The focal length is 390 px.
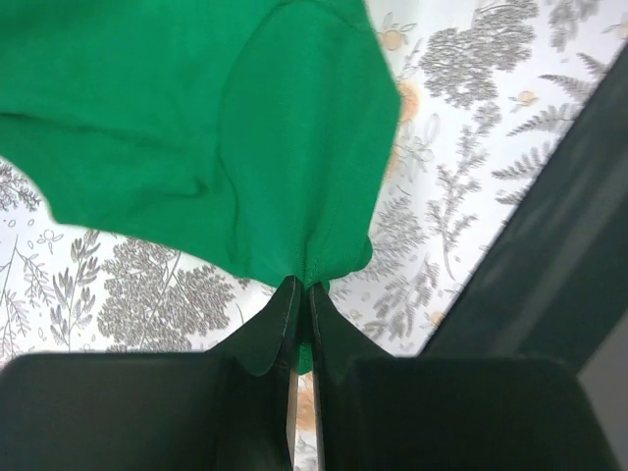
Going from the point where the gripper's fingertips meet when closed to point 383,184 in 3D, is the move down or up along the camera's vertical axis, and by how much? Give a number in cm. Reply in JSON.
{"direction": "up", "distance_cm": 5.8}

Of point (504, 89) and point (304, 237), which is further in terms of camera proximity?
point (504, 89)

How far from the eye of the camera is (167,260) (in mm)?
299

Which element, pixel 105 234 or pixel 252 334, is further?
pixel 105 234

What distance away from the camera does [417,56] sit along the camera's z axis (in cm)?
26.2

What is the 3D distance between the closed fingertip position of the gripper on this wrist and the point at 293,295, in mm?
29

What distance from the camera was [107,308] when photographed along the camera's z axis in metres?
0.309

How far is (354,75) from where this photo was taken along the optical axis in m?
0.223

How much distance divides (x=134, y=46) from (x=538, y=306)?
351mm

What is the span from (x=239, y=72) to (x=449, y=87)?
145mm

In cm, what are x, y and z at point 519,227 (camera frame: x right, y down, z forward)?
(16.0, -0.9, 28.7)

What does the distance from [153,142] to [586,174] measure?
1.023 ft

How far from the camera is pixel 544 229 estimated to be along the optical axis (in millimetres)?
287

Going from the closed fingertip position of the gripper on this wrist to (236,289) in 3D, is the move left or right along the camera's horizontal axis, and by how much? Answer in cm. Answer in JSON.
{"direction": "left", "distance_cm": 5.3}

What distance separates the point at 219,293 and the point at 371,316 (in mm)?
122

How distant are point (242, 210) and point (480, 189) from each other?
173mm

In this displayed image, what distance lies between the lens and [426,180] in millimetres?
281

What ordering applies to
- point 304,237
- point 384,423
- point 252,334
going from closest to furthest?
1. point 384,423
2. point 252,334
3. point 304,237

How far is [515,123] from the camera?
0.889 feet

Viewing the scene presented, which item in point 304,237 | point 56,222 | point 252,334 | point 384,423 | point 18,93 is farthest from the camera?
point 56,222

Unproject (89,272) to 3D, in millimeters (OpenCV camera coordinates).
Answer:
(-171, 26, 302)

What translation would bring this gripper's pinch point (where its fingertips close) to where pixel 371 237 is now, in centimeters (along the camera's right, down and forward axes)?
(5.1, -1.9, 14.3)

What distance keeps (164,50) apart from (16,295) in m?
0.228

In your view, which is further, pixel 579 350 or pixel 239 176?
pixel 579 350

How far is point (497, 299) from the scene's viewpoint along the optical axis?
0.301m

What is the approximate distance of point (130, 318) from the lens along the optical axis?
1.018 ft

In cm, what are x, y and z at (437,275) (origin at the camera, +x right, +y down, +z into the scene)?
(10.1, 2.8, 29.7)
